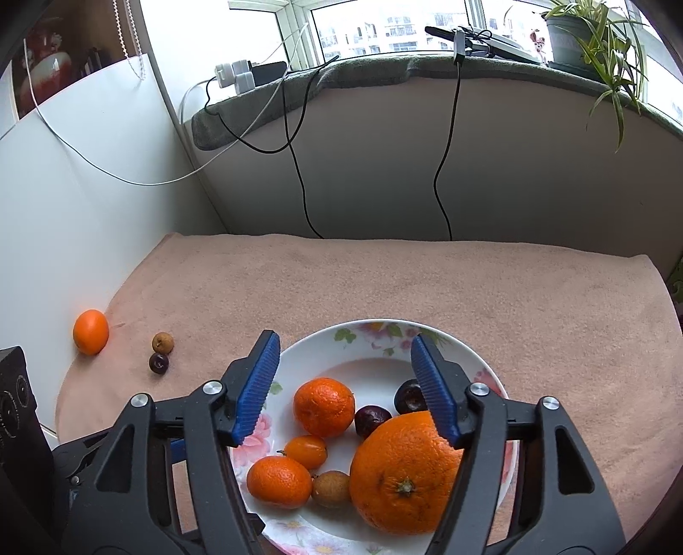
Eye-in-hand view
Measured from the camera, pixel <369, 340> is 0.184 m away.
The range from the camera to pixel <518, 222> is 0.345 m.
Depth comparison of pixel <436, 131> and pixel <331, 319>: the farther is pixel <436, 131>.
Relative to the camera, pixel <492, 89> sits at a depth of 0.235 m.
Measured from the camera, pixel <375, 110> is 0.308 m away.
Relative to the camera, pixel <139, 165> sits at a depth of 0.357 m.
